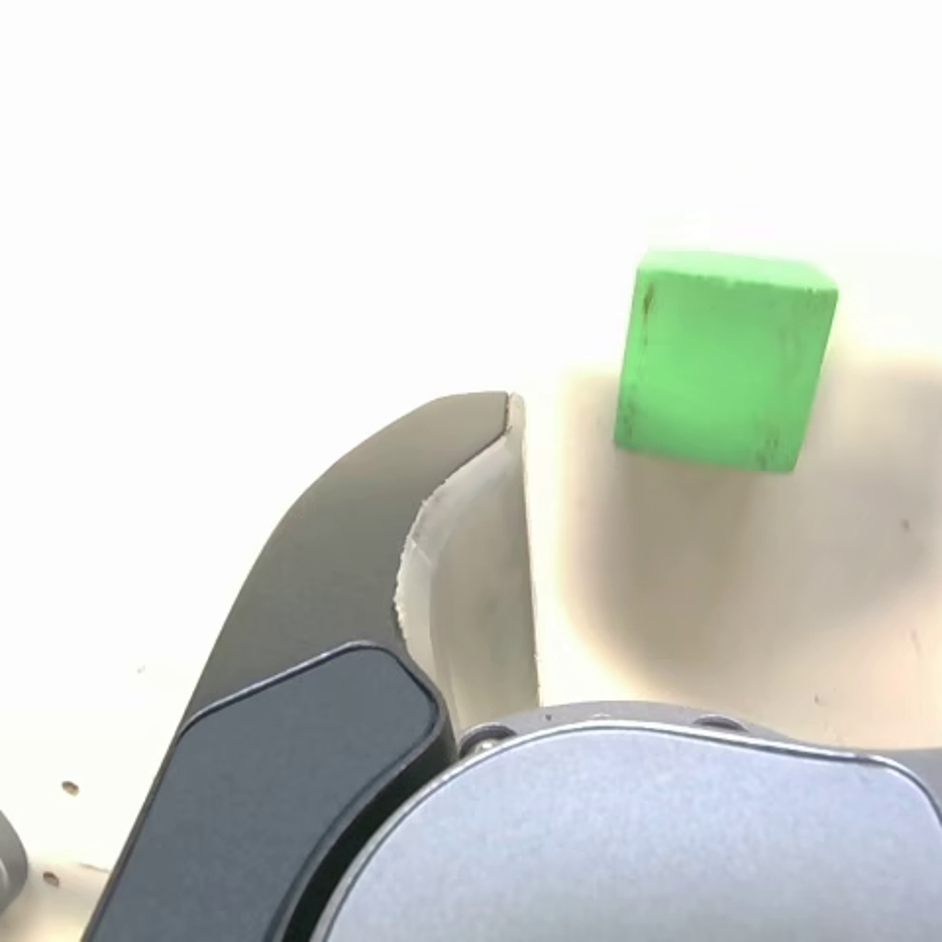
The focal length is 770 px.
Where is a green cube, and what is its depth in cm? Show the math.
Pixel: (729, 332)
Endpoints: (626, 343), (818, 372)
Apparent size = √((818 − 626)² + (372 − 343)²) = 194 px
Physical size ≈ 3.9 cm
Distance = focal length × physical size / apparent size = 770 × 3.9 / 194 = 15.5 cm
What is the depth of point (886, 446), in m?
0.196
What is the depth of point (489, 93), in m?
0.183
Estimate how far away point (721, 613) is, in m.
0.225
